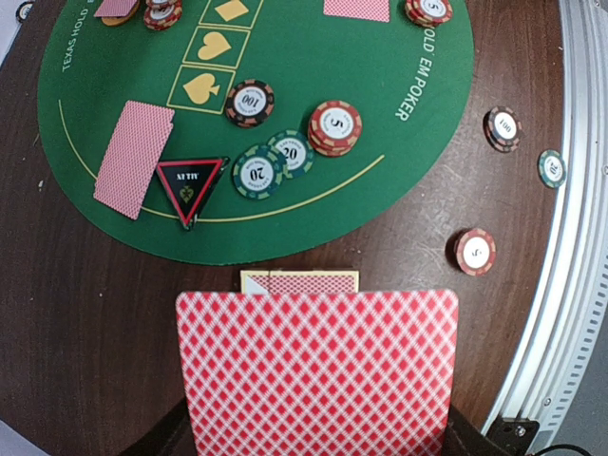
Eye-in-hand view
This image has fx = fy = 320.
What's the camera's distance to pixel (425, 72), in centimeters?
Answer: 25.4 cm from the camera.
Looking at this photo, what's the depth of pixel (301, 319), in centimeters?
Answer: I'd estimate 6.5 cm.
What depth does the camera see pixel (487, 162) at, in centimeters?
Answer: I'd estimate 26.0 cm.
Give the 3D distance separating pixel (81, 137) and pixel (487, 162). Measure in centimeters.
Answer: About 39.4 cm apart.
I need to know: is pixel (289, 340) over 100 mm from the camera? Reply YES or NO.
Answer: NO
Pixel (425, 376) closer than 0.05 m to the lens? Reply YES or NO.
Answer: NO
